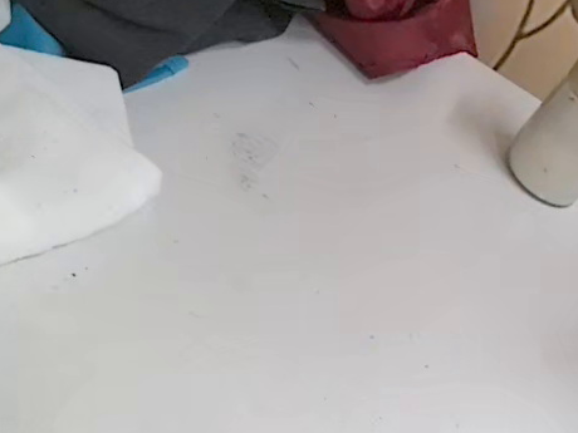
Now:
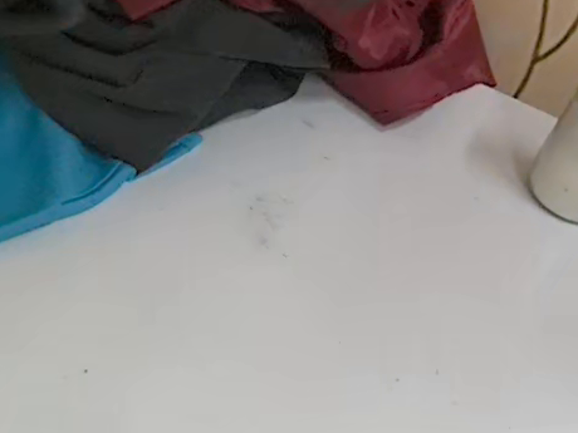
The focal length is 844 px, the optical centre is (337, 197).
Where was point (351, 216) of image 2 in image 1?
[333, 165]
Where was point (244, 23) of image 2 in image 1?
out of view
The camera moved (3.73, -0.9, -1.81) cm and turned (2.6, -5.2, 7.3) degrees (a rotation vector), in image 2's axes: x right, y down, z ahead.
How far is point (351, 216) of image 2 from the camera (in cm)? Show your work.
Match in image 1: (333, 165)
Lens distortion: small
Corrected for the turn = (333, 165) rotated by (-2.6, 5.2, -7.3) degrees = (408, 199)
Shift in x = 408 − 351 = 57 px
Pixels from centre = 408 − 337 = 71 px
Depth = (focal length × move right − pixels from centre × move ahead) ÷ shift = (844 × 3.73 − 71 × (-1.81)) ÷ 57 = (3148.12 − (-128.51)) ÷ 57 = 3276.63 ÷ 57 = 57.5 cm
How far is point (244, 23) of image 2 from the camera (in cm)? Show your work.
Match in image 1: out of view, so can't triangulate
Depth by eye ≈ 56.7 cm
